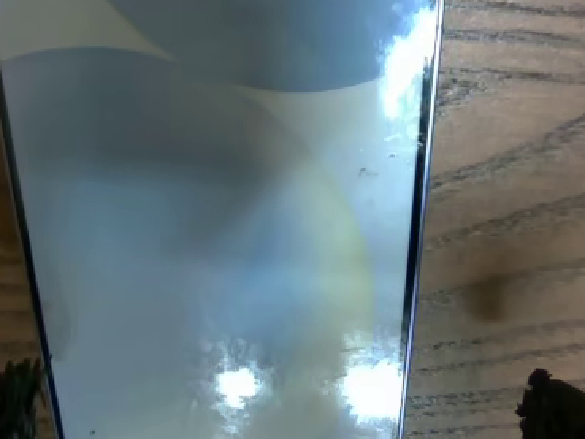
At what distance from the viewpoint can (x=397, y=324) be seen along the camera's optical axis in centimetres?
10.1

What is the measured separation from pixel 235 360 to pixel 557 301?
0.07 meters

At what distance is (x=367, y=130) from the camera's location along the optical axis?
88 millimetres

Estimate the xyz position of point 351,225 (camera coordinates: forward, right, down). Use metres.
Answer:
(0.094, 0.011, 0.001)

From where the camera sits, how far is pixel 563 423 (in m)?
0.09

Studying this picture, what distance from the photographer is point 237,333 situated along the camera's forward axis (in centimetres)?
10.2

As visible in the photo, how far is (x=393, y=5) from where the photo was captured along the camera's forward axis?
0.08 metres

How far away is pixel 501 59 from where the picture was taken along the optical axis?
9.3 centimetres

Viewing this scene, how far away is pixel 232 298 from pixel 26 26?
59mm

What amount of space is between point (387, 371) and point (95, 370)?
60 millimetres

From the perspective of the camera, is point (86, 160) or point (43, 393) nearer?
point (86, 160)

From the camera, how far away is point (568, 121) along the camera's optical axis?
96 millimetres

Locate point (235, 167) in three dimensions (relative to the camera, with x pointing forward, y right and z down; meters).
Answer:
(0.091, -0.010, -0.009)

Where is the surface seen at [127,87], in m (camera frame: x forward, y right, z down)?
(0.087, -0.028, -0.022)

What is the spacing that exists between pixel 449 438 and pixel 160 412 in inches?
2.64

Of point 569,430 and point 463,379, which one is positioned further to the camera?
point 463,379

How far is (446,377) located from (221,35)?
86mm

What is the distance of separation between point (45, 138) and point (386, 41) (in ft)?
0.20

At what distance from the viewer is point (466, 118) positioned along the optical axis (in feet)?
0.32

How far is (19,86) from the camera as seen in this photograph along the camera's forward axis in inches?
3.43
